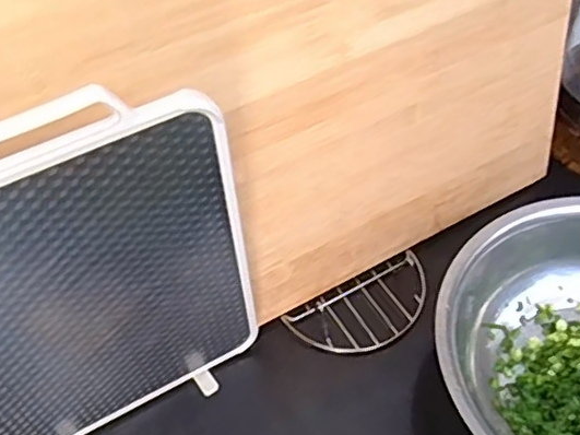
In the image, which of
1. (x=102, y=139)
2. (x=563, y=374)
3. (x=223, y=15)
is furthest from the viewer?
(x=563, y=374)

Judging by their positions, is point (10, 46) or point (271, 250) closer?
point (10, 46)

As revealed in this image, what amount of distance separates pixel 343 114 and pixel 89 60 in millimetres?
244

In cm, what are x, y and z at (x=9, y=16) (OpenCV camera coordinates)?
(-18.3, -13.0, 44.0)

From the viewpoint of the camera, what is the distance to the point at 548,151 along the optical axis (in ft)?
2.66

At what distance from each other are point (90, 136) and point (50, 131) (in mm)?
24

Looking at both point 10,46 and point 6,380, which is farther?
point 6,380

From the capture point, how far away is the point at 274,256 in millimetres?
673

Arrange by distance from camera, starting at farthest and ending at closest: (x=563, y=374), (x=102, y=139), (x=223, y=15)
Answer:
(x=563, y=374), (x=223, y=15), (x=102, y=139)

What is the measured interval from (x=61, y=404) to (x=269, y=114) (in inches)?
13.01

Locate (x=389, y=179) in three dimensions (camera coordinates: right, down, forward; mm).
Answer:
(110, -41, 726)

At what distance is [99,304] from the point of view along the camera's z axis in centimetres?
53.1

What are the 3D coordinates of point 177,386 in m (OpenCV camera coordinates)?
(-0.119, 0.179, 0.692)

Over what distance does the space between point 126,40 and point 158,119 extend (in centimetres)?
8.7

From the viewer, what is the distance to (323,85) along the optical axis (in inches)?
23.31

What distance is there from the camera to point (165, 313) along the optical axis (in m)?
0.59

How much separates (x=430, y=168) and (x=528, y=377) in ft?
0.82

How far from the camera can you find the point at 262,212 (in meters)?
0.63

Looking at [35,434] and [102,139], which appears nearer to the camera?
[102,139]

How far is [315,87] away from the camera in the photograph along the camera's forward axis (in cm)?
58.7

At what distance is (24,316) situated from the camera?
49.8cm

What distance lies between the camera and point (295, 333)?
71.7 centimetres

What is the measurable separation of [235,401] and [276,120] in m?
0.29
